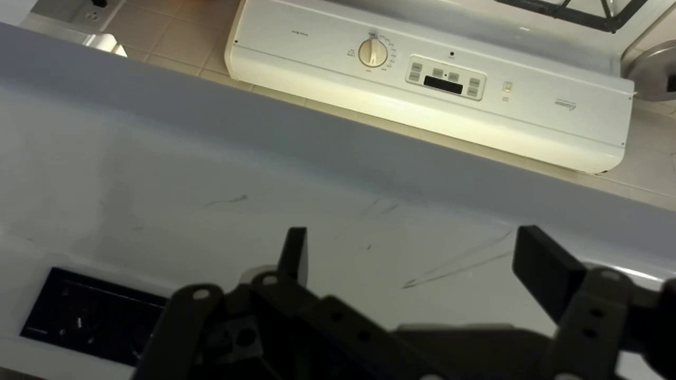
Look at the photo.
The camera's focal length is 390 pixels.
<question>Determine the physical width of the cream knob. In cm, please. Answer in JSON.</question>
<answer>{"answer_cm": 5.7}</answer>
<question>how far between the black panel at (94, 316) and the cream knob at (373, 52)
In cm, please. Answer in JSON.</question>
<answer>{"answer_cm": 61.6}</answer>
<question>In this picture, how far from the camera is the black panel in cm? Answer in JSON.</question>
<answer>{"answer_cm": 28.2}</answer>
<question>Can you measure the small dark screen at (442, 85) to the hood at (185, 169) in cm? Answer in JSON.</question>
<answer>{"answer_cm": 61.9}</answer>
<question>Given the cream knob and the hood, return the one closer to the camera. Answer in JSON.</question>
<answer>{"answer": "hood"}</answer>
